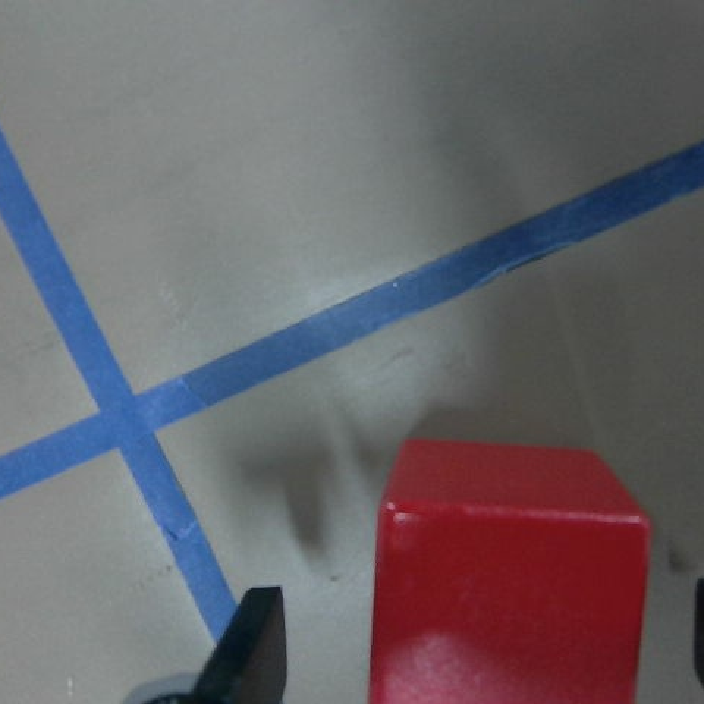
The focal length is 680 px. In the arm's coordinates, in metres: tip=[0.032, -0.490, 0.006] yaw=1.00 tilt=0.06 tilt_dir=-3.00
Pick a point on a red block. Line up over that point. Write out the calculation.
Red block: at (515, 580)
Spot straight below the gripper: (485, 598)
Gap right in the image ≈ 0.005 m
Gap up in the image ≈ 0.020 m
Image right, in the arm's axes = (cos(yaw), sin(yaw)) = (cos(1.00), sin(1.00)) = (0.540, 0.841)
Image up, in the arm's axes = (-sin(yaw), cos(yaw)) = (-0.841, 0.540)
Move = gap right × image right + gap up × image up = 0.005 × (0.540, 0.841) + 0.020 × (-0.841, 0.540) = (-0.014, 0.015) m
Goal = tip + move = (0.032, -0.490) + (-0.014, 0.015) = (0.018, -0.475) m
Distance to move = √((-0.014)² + 0.015²) = 0.021 m
Lined up before moving (within 0.02 m)? 0.021 ≥ 0.02, so no
